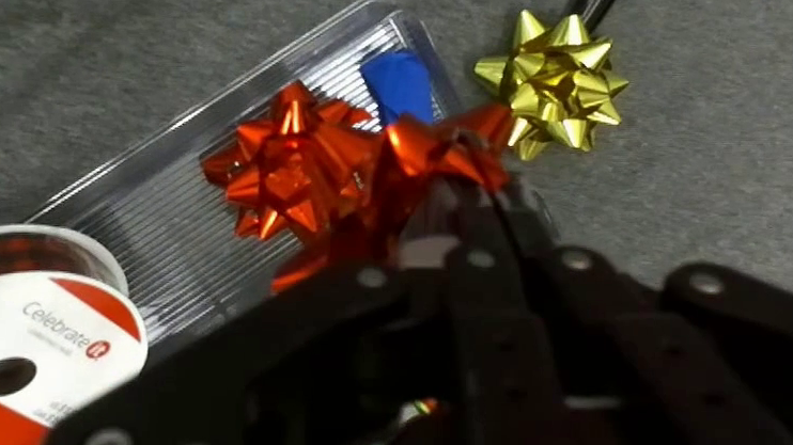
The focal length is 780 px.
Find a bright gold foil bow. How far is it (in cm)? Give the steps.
Position in the image: (554, 81)
Endpoints: (522, 12), (586, 150)
Span in the image = √((586 − 522)² + (150 − 12)²) = 152 px
Physical span ≈ 6.9 cm
Distance from the camera = focal length × physical span ÷ span in the image = 780 × 6.9 ÷ 152 = 35.4 cm
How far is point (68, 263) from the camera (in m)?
0.273
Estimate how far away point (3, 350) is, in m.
0.264
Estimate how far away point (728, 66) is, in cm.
40.3
